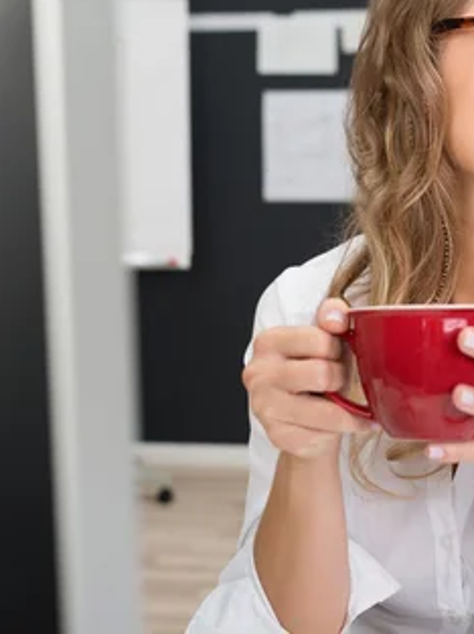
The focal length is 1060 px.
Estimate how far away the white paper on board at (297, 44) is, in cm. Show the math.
Edge pixels: (256, 44), (338, 44)
Actual size ≈ 32.8 cm
Size in the image = 338 - 256 = 82 px
Distance = focal length × actual size / size in the image = 1060 × 32.8 / 82 = 424.0 cm
